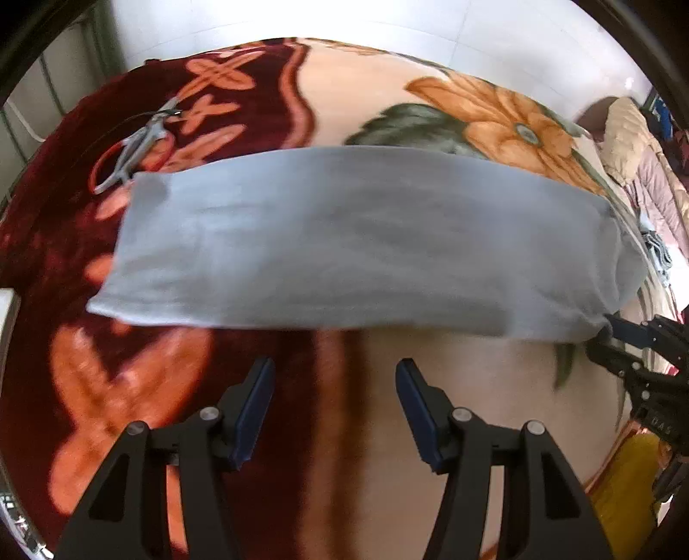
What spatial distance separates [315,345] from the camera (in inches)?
5.44

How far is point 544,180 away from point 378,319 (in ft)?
0.987

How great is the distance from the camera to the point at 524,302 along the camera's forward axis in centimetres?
14.9

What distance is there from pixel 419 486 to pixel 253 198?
21.4cm

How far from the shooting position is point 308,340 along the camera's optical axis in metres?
0.139

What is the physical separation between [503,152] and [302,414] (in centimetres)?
40.7

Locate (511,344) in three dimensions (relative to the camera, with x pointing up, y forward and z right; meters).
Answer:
(-0.033, 0.143, 0.117)

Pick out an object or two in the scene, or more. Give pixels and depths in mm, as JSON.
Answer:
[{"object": "plush blanket", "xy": [353, 99], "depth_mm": 285}]

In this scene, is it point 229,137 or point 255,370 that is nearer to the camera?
point 255,370

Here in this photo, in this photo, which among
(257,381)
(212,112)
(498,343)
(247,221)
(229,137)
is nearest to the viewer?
(257,381)

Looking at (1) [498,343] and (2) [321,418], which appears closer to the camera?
(2) [321,418]

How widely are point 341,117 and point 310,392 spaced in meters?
0.294

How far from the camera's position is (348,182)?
0.624 feet

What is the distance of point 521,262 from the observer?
0.555 feet

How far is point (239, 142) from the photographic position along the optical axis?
0.735 ft

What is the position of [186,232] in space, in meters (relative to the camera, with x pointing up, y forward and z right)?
(0.044, 0.166, -0.106)

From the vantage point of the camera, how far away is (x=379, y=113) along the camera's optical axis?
0.278 m

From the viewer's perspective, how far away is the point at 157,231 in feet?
0.534
